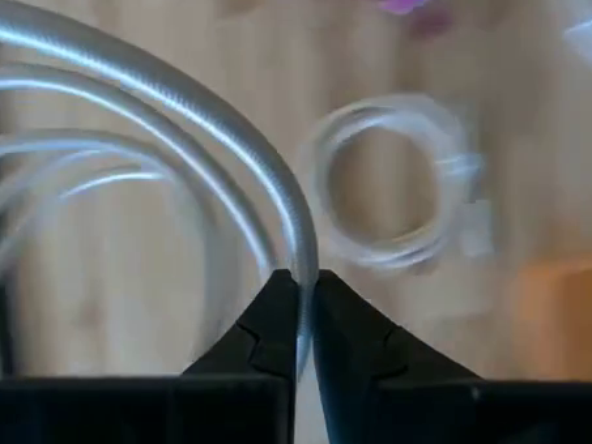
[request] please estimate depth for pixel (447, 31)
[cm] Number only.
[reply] 37.0
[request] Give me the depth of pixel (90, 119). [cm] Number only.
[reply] 38.1
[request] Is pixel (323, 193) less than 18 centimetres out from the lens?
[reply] No.
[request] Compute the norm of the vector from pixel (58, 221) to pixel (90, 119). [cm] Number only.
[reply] 10.2
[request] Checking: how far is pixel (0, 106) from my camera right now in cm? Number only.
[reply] 38.1
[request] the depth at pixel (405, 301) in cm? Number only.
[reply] 38.7
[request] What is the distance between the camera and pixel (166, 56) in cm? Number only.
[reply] 37.8
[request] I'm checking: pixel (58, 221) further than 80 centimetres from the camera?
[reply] No.
